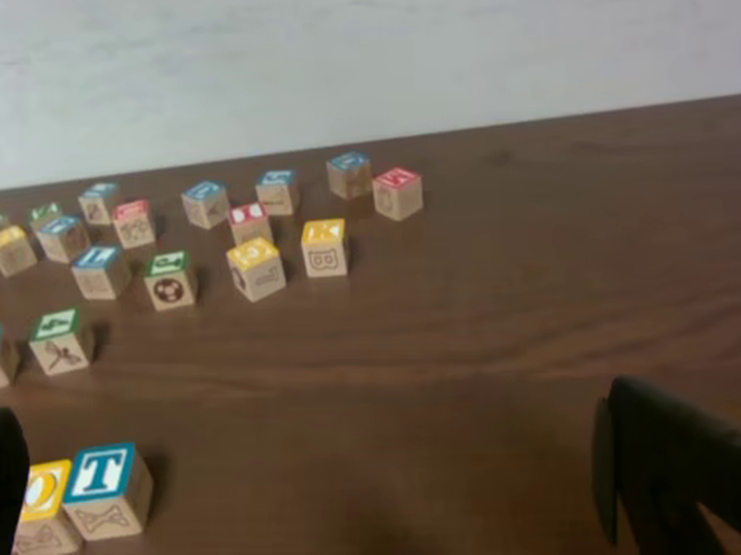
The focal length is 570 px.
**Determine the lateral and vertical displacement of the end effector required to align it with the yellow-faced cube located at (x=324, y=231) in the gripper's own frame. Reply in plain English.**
The gripper should go 1.8 cm to the right and 9.7 cm down.

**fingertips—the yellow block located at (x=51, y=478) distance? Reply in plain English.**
22.5 cm away.

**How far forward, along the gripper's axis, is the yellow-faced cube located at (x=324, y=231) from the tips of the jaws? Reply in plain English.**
Estimated 30.7 cm.

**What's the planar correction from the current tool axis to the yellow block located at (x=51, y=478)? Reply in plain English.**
The in-plane displacement from the gripper axis to the yellow block located at (x=51, y=478) amounts to 11.8 cm to the left and 14.5 cm down.

